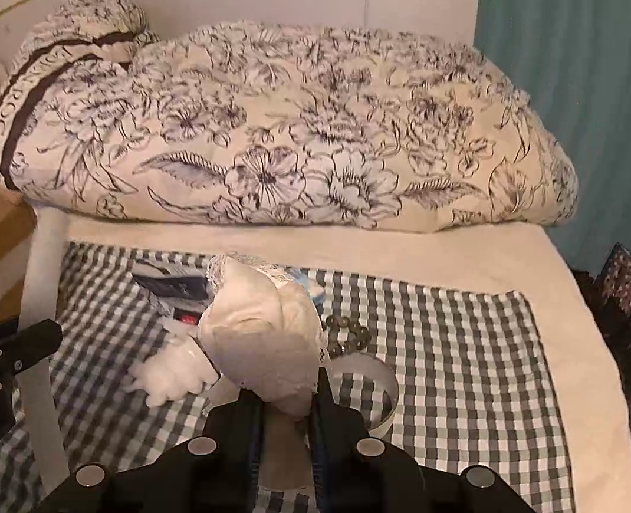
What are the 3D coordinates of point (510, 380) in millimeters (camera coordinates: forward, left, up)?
(298, -189, -114)

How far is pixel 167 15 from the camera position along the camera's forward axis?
0.97m

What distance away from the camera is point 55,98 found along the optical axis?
0.45 m

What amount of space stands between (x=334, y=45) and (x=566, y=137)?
94.0cm

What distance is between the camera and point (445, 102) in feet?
1.70

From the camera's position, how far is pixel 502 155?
1.634 ft

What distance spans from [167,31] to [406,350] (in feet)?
4.09

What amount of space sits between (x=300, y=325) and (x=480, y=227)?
49.4cm

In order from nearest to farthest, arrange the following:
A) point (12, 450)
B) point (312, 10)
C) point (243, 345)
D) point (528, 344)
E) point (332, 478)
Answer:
point (332, 478), point (243, 345), point (12, 450), point (528, 344), point (312, 10)

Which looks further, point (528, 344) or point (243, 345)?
point (528, 344)

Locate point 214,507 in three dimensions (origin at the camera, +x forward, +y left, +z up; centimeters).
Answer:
(5.9, 2.0, -5.1)

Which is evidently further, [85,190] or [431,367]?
[85,190]

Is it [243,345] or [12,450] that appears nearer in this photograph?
[243,345]

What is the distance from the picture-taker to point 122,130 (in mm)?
457

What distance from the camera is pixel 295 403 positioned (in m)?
0.11

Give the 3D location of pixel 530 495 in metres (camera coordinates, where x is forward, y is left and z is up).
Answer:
(0.206, -0.178, -0.184)

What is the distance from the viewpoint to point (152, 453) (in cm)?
23.6

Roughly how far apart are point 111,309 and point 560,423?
1.561 feet

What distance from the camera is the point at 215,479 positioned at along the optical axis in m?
0.07

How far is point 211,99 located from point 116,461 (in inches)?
18.57

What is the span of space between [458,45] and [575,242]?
3.552 feet

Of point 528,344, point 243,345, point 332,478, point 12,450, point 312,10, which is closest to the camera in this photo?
point 332,478

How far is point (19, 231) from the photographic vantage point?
0.870 feet
